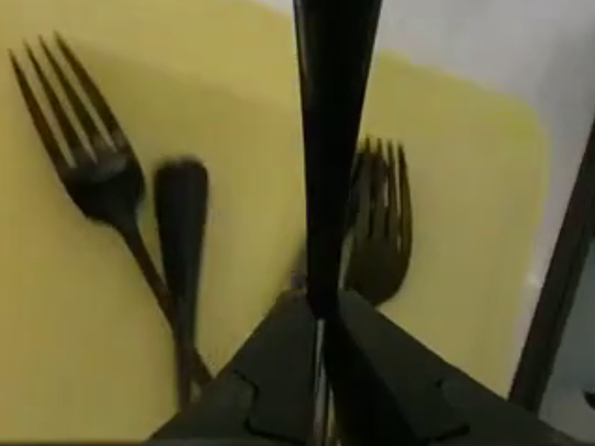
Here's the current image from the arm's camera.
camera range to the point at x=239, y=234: 23.5 centimetres
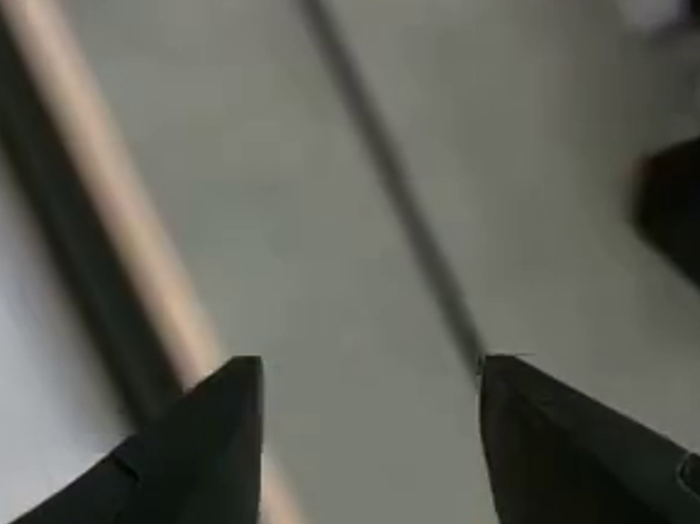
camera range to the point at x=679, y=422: 207.3 centimetres
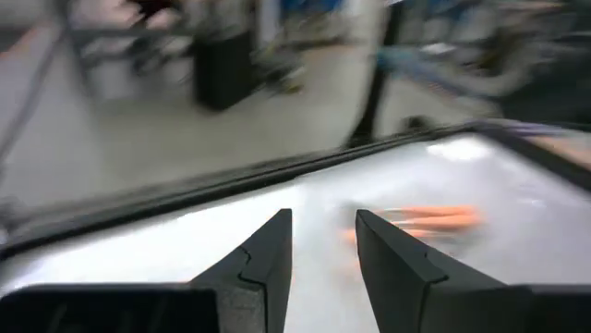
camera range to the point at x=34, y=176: 171.5 centimetres
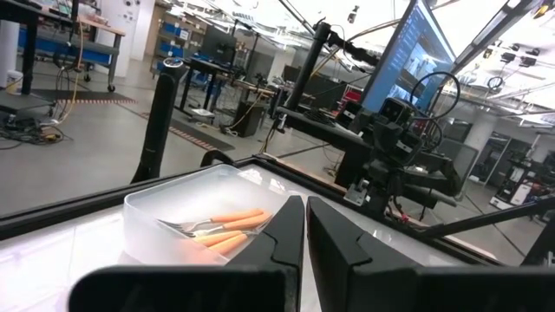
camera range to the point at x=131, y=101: 435.2 centimetres
